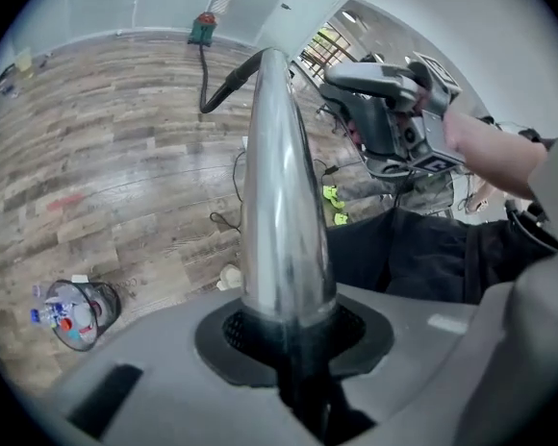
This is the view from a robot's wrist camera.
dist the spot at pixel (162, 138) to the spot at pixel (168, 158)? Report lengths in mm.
159 mm
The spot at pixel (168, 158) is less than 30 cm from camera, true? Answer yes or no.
no
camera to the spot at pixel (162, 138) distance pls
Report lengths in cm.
66.6 cm
